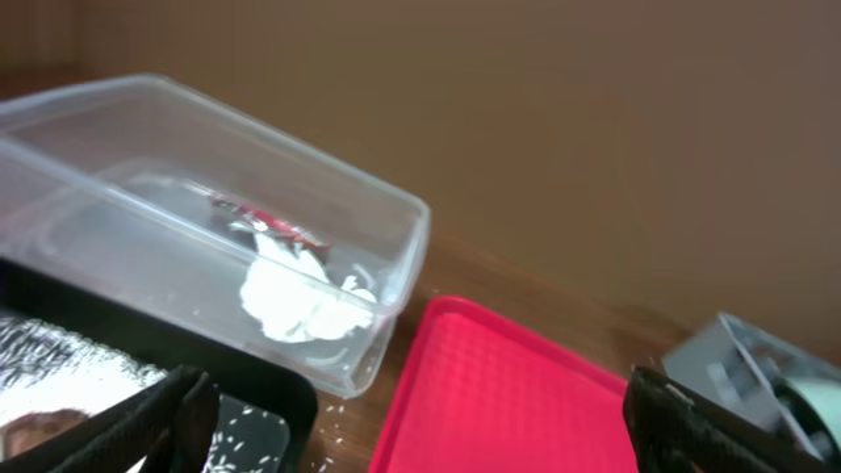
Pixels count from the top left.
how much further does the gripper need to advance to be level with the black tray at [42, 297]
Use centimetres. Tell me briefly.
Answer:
That'd be 16.5 cm.
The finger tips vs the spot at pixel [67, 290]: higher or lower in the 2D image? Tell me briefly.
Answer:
In the 2D image, the finger tips appear lower than the spot at pixel [67, 290].
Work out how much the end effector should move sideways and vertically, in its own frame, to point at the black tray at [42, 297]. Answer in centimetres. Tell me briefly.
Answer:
The gripper should go 25.4 cm left and 8.9 cm down.
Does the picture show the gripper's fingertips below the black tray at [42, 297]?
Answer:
Yes.
